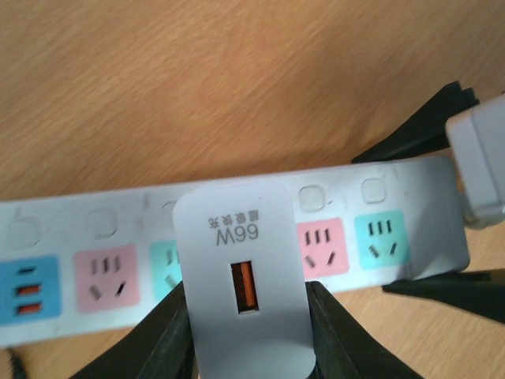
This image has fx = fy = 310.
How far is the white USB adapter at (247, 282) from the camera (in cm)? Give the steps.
Actual size ~ 2.8 cm
Endpoints: (186, 292), (302, 274)
Size in the image = sqrt((302 - 186)**2 + (292 - 274)**2) = 117 px
Distance = focal length * actual size / size in the image = 310 * 2.8 / 117 = 7.4 cm
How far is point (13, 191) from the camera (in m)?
0.20
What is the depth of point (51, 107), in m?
0.21
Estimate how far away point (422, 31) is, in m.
0.25
